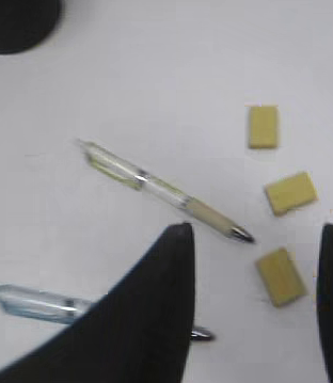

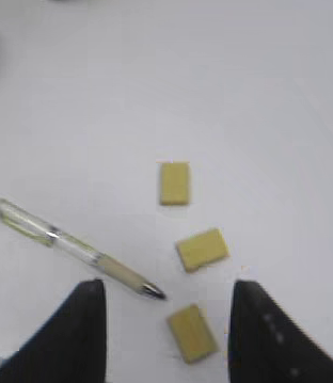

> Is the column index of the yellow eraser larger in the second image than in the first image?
no
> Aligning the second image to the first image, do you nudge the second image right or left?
right
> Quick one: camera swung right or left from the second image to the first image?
left
